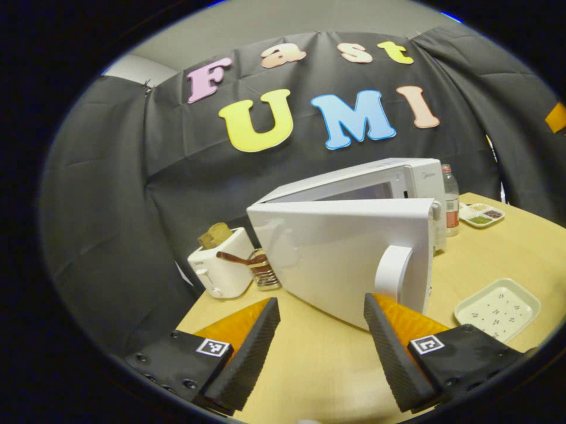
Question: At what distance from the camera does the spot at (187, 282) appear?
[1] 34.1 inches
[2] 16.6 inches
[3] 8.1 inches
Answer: 1

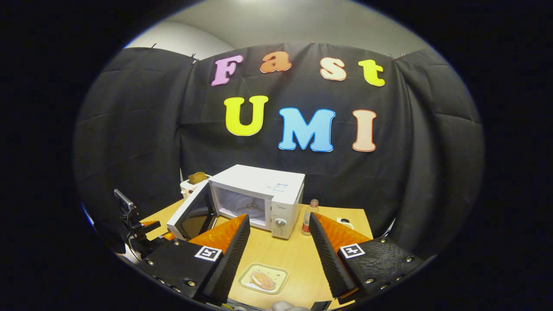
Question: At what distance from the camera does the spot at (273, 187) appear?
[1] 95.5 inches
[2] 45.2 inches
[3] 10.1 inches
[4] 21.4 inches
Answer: 4

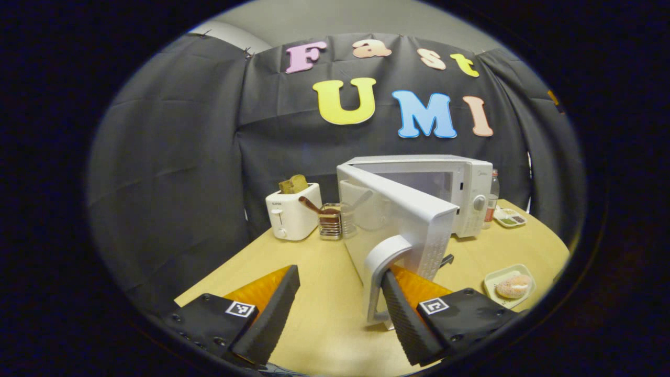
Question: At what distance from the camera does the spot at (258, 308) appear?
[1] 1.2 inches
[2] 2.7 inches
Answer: 2

